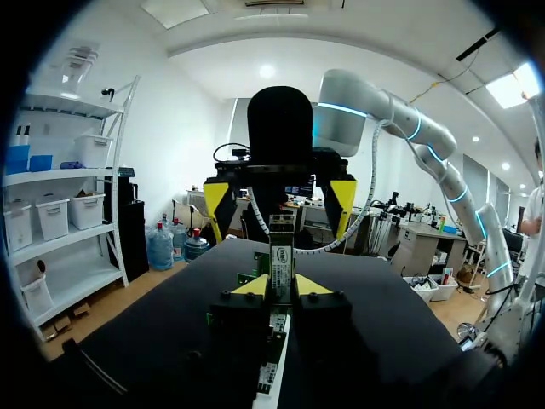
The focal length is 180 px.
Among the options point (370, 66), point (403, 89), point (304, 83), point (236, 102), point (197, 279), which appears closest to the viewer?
point (197, 279)

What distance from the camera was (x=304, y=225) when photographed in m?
2.684

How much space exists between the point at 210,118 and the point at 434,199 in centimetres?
447.7

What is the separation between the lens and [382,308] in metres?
0.337

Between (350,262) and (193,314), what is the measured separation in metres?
0.561

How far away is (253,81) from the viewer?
225.8 centimetres

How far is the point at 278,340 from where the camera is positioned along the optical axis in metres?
0.112

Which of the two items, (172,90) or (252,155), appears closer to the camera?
(252,155)

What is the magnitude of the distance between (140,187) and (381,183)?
3570 mm

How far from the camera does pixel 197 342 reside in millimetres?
204

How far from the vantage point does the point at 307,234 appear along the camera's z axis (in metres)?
2.454

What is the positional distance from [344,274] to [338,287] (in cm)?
9.3

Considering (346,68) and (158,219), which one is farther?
(158,219)

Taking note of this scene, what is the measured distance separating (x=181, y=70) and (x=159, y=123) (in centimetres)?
87.9

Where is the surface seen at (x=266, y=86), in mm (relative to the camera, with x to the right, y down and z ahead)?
(-226, -1964, 2402)

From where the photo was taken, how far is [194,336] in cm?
21.5

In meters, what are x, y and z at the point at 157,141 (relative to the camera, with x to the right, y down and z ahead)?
(-1.534, -0.833, 1.716)

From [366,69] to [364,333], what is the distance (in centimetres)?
242.1

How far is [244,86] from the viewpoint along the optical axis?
2429 mm

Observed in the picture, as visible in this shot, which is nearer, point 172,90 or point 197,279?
point 197,279

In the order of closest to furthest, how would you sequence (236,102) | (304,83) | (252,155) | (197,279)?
(252,155) < (197,279) < (304,83) < (236,102)

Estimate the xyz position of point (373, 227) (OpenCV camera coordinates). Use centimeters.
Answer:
(140.4, 28.5, 246.0)

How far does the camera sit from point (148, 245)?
143.8 cm
